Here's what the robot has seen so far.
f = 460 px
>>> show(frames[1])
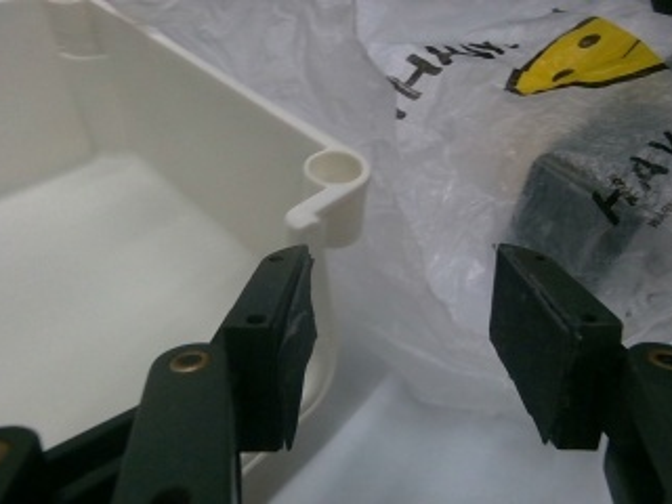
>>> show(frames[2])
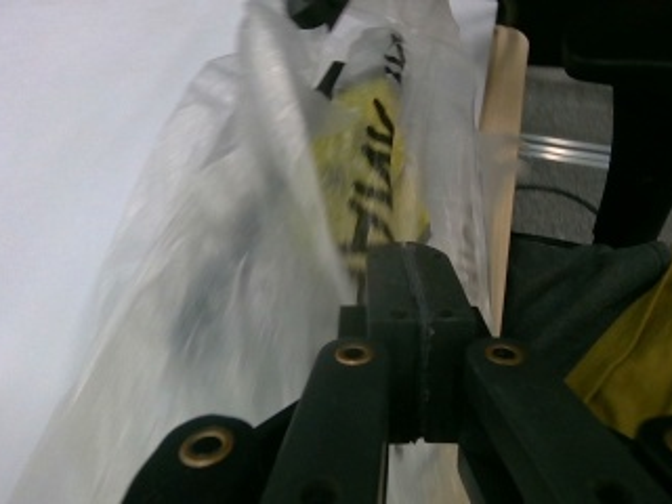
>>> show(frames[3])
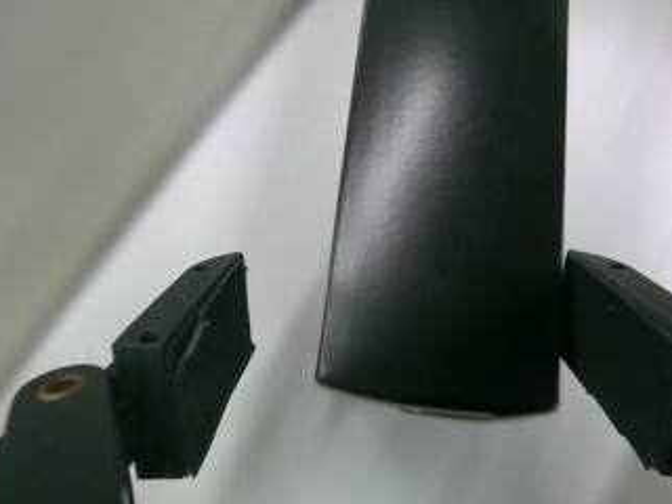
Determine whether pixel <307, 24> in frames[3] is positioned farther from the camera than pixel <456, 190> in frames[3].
yes
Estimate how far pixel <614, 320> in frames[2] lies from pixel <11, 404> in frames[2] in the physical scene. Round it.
36 centimeters
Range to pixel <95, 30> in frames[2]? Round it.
40 centimeters
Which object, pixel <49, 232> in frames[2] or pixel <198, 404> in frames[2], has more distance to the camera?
pixel <49, 232> in frames[2]
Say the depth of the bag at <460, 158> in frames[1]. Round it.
22 centimeters
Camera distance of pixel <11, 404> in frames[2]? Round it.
22 centimeters
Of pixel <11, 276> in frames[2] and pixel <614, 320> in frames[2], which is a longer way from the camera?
pixel <614, 320> in frames[2]
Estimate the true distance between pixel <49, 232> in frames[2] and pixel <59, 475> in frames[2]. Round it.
14 centimeters
